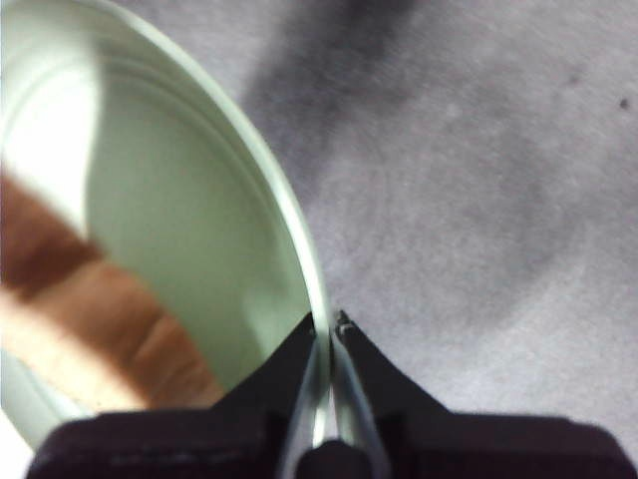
How much distance separates the camera from point [456, 226]?
23.4cm.

For my depth test, please say which of point [547, 77] and point [92, 147] is the farther object.
Point [547, 77].

How far away does point [95, 334] sit from the point where this was shot?
15.3cm.

